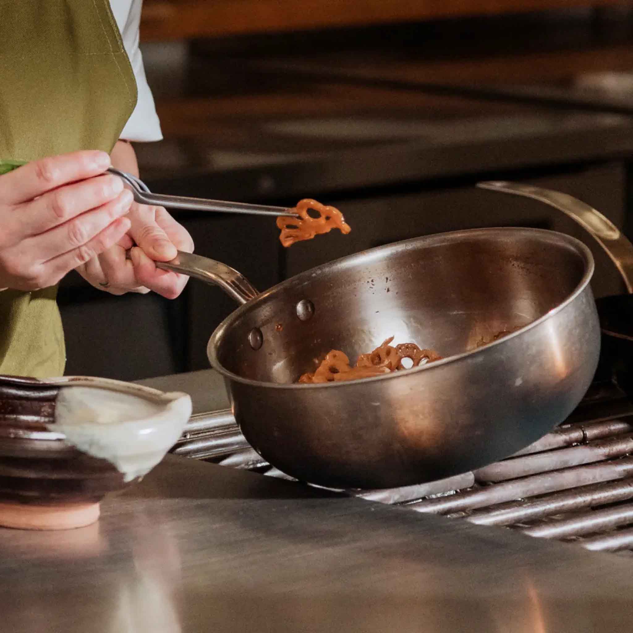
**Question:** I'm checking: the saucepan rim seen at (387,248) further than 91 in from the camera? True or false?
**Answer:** false

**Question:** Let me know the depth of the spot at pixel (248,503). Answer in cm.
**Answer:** 91.1 cm

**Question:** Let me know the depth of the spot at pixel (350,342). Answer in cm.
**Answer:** 105.7 cm

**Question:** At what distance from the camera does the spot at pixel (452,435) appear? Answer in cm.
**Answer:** 86.6 cm

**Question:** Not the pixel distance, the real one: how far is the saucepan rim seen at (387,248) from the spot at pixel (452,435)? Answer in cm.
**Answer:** 20.2 cm

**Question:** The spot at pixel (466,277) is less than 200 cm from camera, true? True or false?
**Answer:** true

